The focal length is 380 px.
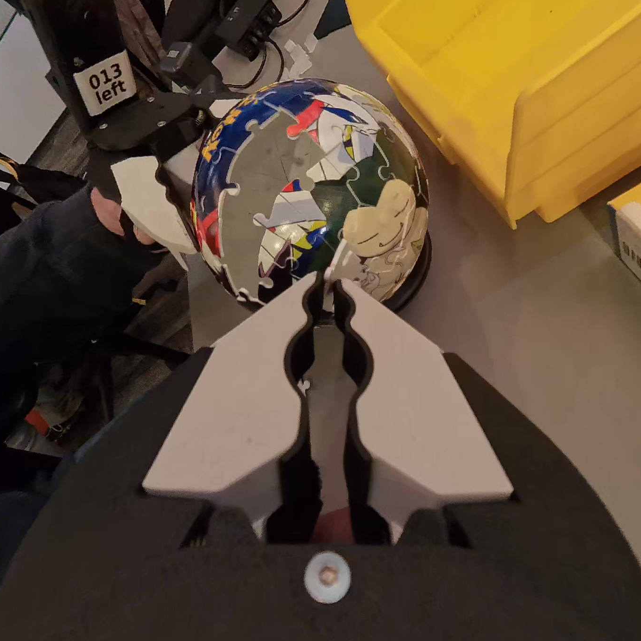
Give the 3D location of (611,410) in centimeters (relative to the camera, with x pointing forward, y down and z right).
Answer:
(16.4, 3.9, 12.6)

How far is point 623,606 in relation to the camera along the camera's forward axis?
0.166 feet

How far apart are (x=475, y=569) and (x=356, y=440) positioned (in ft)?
0.091

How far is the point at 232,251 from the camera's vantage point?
16.4 centimetres

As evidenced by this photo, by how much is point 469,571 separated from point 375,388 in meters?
0.039

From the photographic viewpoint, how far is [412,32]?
27.9 centimetres

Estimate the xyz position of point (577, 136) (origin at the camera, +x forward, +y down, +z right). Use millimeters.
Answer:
(148, -73, 101)

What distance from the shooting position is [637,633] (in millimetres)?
48

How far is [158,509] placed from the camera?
0.203ft

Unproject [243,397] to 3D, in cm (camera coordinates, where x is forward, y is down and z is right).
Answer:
(8.2, 1.6, -1.7)

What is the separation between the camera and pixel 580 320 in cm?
18.2

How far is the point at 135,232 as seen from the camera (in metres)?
0.276

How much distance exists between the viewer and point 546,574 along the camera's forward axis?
5.4 cm

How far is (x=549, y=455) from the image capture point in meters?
0.070
